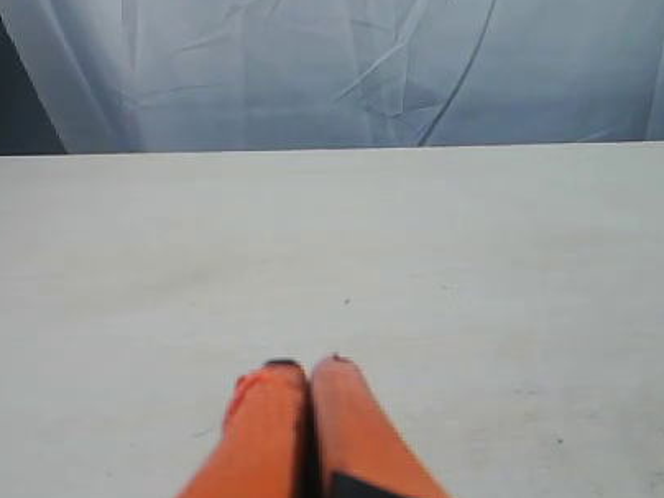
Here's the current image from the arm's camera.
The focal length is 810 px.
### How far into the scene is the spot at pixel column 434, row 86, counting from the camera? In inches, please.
30.5 inches

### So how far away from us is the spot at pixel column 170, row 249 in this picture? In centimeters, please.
54.9 centimeters

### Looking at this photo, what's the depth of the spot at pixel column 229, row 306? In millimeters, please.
491 millimeters

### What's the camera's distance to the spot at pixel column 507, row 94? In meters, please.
0.783 meters

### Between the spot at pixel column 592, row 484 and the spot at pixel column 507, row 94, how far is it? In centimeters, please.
48.1 centimeters

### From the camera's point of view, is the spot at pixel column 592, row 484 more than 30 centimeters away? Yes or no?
Yes

